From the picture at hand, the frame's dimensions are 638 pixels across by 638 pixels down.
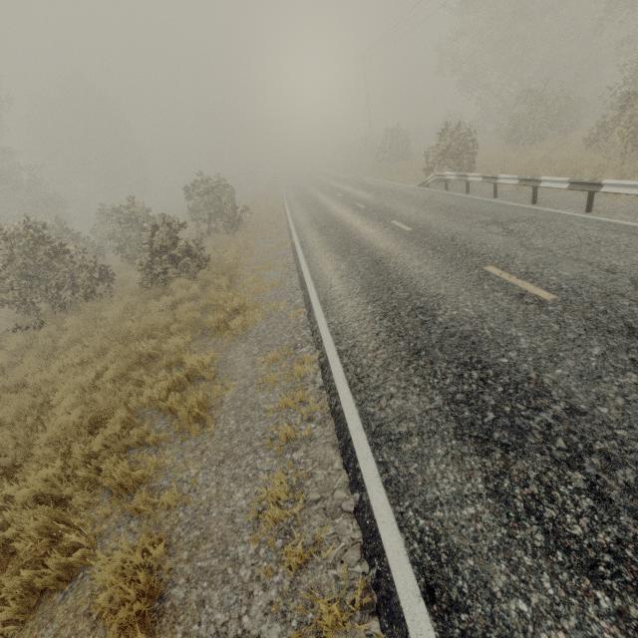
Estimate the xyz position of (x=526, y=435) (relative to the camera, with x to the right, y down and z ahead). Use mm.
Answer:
(2098, 1173, 3221)

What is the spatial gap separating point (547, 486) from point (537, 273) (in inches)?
174

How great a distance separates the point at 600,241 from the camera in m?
6.55

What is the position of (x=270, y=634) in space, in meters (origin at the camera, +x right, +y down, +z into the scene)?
(-0.38, 2.51, 2.54)

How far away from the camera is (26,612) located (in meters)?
3.16

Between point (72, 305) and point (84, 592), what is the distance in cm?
1176

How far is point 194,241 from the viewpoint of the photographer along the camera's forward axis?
12.4m

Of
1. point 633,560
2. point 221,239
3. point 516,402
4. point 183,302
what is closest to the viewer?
point 633,560

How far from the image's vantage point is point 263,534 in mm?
3230

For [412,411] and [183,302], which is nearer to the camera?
[412,411]

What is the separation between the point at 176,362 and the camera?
674 cm

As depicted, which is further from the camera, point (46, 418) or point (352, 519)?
point (46, 418)

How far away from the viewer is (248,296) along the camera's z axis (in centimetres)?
938

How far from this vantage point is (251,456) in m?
4.15

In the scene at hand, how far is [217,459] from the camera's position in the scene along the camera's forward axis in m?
4.25

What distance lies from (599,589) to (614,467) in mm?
1050

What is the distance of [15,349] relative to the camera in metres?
10.1

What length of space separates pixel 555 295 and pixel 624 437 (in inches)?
112

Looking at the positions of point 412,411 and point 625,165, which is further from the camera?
point 625,165

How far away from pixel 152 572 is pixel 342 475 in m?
2.11

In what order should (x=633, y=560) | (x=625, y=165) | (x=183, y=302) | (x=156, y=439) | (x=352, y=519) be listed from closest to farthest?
(x=633, y=560)
(x=352, y=519)
(x=156, y=439)
(x=183, y=302)
(x=625, y=165)
